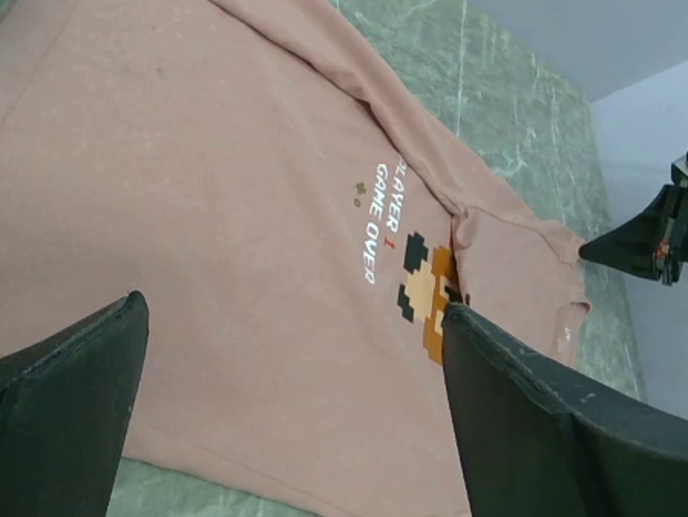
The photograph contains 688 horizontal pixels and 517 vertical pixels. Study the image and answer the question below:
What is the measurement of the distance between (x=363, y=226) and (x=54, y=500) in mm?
390

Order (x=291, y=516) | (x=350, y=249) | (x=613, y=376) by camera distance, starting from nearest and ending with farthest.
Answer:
(x=291, y=516), (x=350, y=249), (x=613, y=376)

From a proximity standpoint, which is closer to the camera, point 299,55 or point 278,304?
point 278,304

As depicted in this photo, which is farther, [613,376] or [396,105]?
[613,376]

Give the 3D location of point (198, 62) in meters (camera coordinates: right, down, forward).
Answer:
(-0.098, -0.132, 0.396)

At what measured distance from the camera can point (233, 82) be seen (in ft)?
1.359

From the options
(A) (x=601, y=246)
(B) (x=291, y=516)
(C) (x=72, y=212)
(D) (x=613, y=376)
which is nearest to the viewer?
(C) (x=72, y=212)

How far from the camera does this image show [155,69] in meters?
0.369

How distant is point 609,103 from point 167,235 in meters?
0.826

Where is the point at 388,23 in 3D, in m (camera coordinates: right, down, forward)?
(0.043, -0.230, 0.583)

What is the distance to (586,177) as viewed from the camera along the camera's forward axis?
856mm

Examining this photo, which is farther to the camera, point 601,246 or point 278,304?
point 601,246

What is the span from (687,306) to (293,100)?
64.3 centimetres

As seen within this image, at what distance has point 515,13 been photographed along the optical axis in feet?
2.490

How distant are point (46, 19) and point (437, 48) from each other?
42.4 cm

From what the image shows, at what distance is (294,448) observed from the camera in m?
0.378

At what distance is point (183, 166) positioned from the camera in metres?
0.367

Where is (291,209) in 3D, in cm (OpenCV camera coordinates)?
(-3.7, -3.5, 42.5)

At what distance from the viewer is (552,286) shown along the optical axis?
676mm

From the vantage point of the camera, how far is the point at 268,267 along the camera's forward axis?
1.304 ft

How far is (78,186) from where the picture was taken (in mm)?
316

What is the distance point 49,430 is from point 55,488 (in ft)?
0.037

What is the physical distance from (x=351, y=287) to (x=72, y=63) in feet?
0.785
